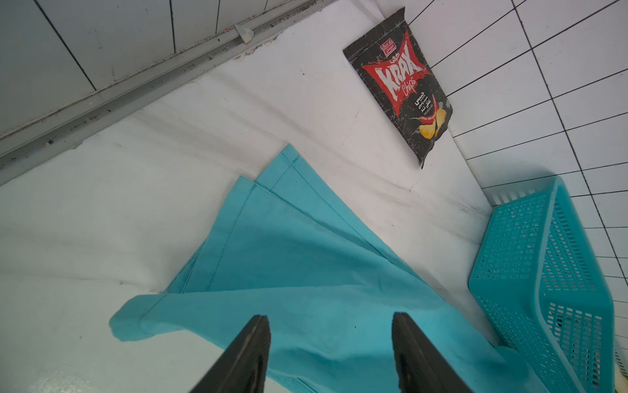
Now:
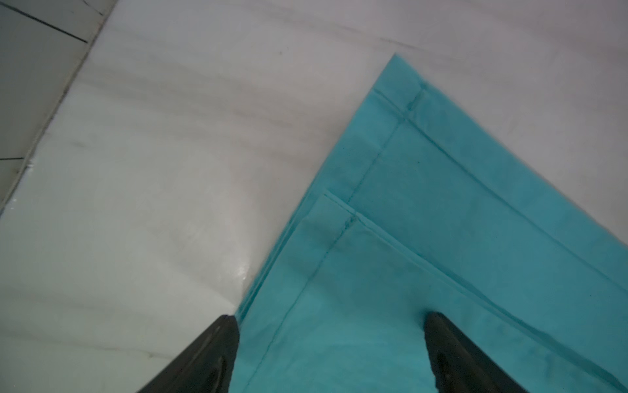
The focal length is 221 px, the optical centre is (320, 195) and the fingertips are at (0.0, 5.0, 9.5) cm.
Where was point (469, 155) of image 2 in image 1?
[313, 183]
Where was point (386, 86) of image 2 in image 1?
[285, 153]
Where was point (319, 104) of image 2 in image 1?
[255, 155]
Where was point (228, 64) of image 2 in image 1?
[215, 130]
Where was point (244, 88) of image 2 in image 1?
[221, 141]
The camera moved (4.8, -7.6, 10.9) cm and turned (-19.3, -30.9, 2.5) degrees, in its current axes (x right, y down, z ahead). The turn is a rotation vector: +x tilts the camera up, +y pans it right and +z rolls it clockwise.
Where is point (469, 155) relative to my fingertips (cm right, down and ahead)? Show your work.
Match in image 1: (313, 183)
Lens distortion: small
Without the rotation = (313, 183) rotated by (19.3, 30.9, -2.5) degrees = (447, 91)
Parallax in y = 91 - 155 = -64 px
Pixels from centre = 91 - 195 = -104 px
Depth = (focal length * move down - pixels from centre * move ahead) / parallax = (221 * (-7.6) - (-104) * 10.9) / (-64) = (-1679.6 - (-1133.6)) / (-64) = -546 / (-64) = 8.5 cm
Right of the camera = (x - centre x) * depth / focal length = (469 - 320) * 8.5 / 221 = 5.7 cm
Down from the camera = (y - centre y) * depth / focal length = (155 - 195) * 8.5 / 221 = -1.5 cm
From the fingertips = (right, down, depth) - fingertips = (5.7, -1.5, 8.5) - (0.0, 5.0, 9.5) = (5.7, -6.5, -1.0) cm
Would the fingertips close on that exact spot? no
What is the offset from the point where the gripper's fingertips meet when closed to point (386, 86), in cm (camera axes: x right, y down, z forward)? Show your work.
Match in image 1: (285, 153)
Lens distortion: small, but non-square pixels can throw off triangulation
Depth ≈ 8.8 cm
Right of the camera ≈ 2.6 cm
Down from the camera ≈ -4.1 cm
From the fingertips = (right, down, depth) - fingertips = (2.6, -4.1, 8.8) - (0.0, 5.0, 9.5) = (2.6, -9.1, -0.7) cm
Would the fingertips close on that exact spot? no
